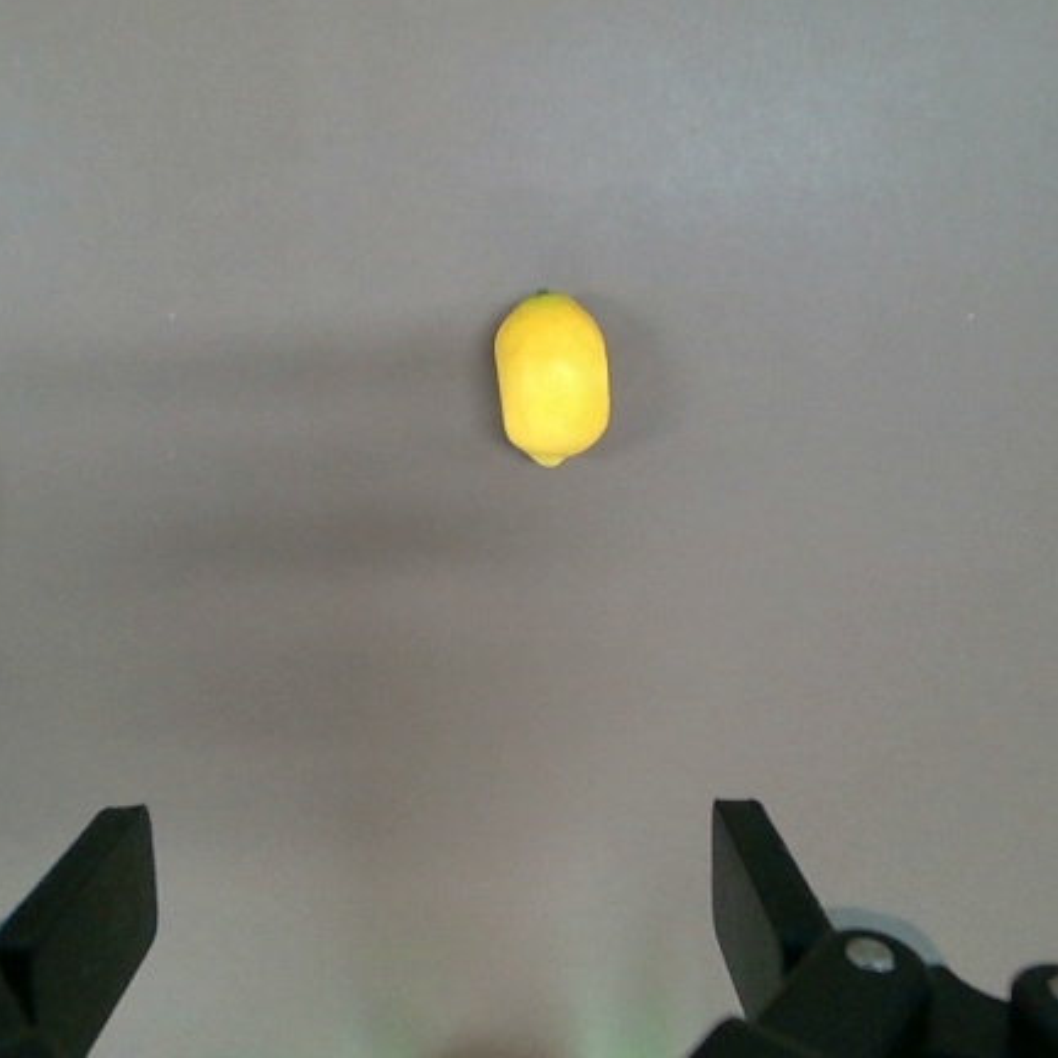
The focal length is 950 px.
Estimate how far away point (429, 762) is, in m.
0.603
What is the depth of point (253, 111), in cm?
50.7
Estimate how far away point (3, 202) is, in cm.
53.0
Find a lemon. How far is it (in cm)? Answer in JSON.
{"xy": [552, 361], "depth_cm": 47.5}
